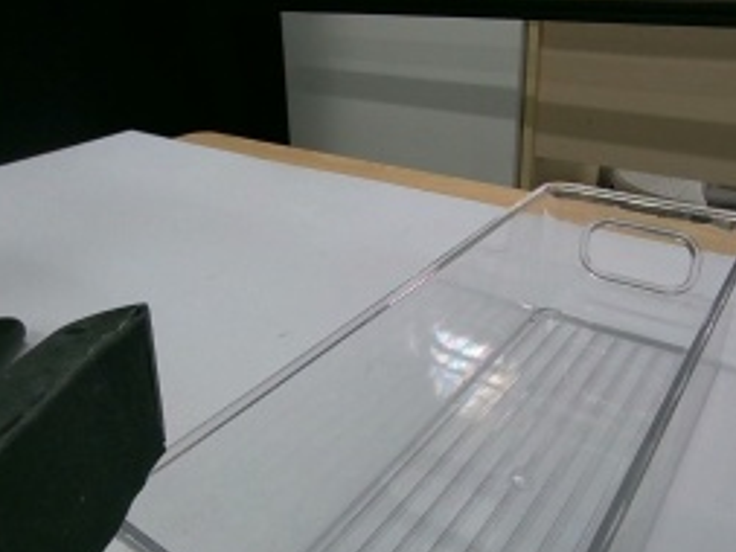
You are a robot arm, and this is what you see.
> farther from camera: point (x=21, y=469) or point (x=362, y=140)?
point (x=362, y=140)
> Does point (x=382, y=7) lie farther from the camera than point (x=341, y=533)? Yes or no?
yes
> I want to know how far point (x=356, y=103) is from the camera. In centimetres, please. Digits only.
181.8
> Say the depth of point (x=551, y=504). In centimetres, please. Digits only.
22.2
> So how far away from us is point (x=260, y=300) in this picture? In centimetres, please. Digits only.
37.0
